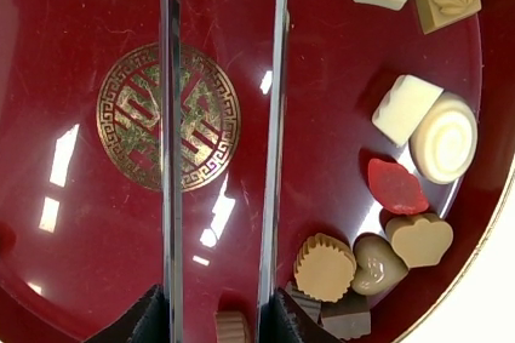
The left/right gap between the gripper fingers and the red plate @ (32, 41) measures 89 mm to the left.
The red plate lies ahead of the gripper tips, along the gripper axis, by 131 mm.
